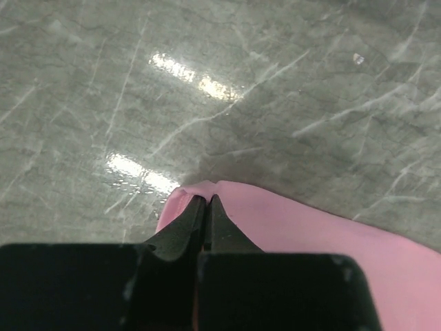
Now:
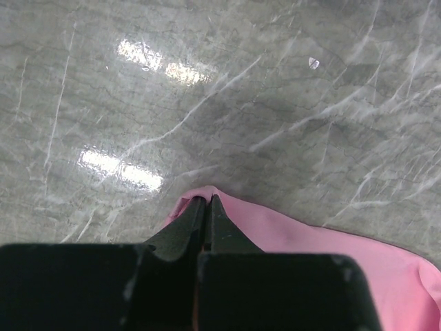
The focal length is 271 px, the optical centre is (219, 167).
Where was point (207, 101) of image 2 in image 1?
[257, 87]
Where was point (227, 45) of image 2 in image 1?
[280, 38]
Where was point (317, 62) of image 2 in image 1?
[361, 58]
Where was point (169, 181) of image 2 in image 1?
[215, 159]
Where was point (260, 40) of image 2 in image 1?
[310, 35]
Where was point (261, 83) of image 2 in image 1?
[308, 74]
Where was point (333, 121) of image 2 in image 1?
[373, 115]
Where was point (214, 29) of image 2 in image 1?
[269, 23]
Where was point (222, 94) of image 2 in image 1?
[271, 81]
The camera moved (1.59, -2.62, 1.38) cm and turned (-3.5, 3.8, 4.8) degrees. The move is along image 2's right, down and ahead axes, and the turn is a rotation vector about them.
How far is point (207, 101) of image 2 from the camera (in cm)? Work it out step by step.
Same point in image 1: (257, 87)
Lens distortion: small
Corrected for the turn = (257, 87) rotated by (3.5, -3.8, -4.8) degrees = (232, 67)
Parallax in y = 67 - 101 = -34 px
Pixels from centre = 67 - 167 = -100 px
Depth = (focal length * move down - pixels from centre * move ahead) / parallax = (271 * (-2.62) - (-100) * 1.38) / (-34) = (-710.02 - (-138)) / (-34) = -572.02 / (-34) = 16.8 cm
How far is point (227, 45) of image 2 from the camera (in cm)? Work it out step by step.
Same point in image 1: (280, 38)
Lens distortion: small
Corrected for the turn = (280, 38) rotated by (3.5, -3.8, -4.8) degrees = (251, 15)
Parallax in y = 15 - 45 = -30 px
Pixels from centre = 15 - 167 = -152 px
Depth = (focal length * move down - pixels from centre * move ahead) / parallax = (271 * (-2.62) - (-152) * 1.38) / (-30) = (-710.02 - (-209.76)) / (-30) = -500.26 / (-30) = 16.7 cm
